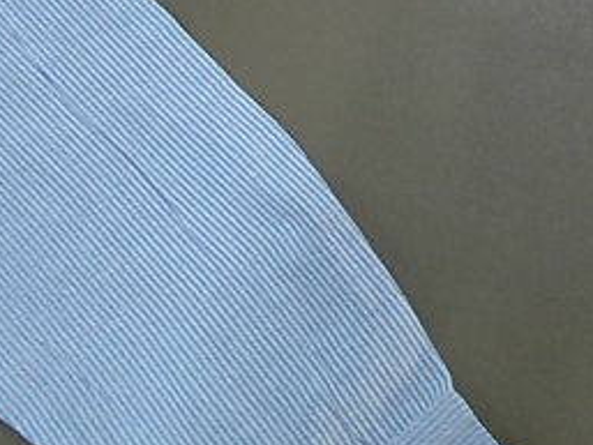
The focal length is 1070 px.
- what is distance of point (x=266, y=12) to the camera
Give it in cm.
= 41.9
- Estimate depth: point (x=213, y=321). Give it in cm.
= 39.6
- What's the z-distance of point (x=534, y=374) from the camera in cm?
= 37.4
